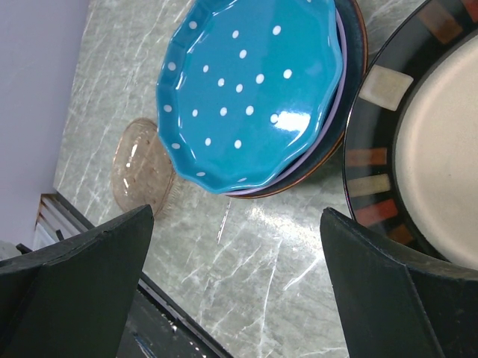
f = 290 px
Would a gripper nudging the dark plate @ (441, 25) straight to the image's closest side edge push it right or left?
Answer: right
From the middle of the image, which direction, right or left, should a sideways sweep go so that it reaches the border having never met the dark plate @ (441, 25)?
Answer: left
